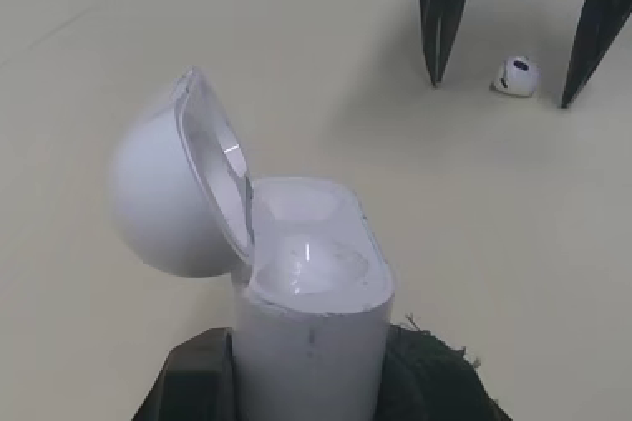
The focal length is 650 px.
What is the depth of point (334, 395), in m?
0.081
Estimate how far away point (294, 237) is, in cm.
8.4
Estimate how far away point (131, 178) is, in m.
0.078
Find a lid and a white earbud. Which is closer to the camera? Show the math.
Lid: pixel (179, 186), depth ≈ 7.7 cm
White earbud: pixel (520, 75), depth ≈ 26.1 cm
Depths: 7.7 < 26.1
Closer: lid
